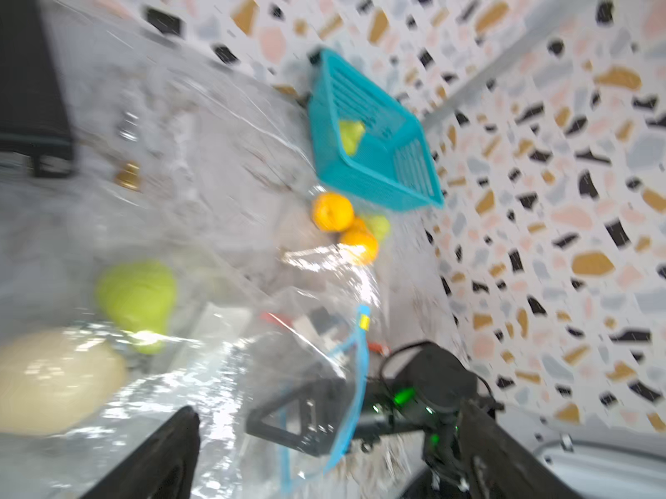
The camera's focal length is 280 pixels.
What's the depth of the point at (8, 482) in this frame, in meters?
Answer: That's 0.205 m.
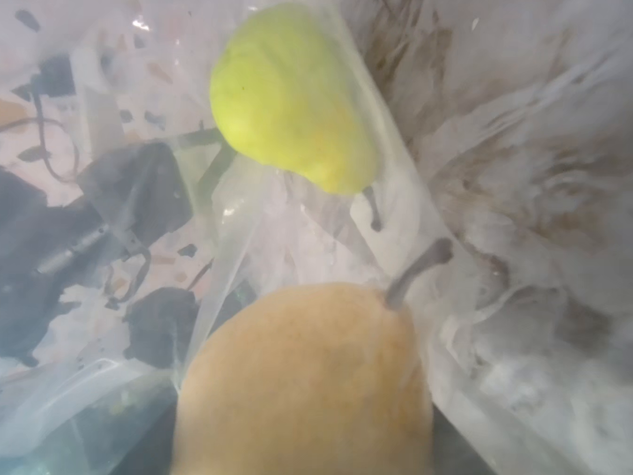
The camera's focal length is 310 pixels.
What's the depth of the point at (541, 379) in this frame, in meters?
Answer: That's 0.113 m.
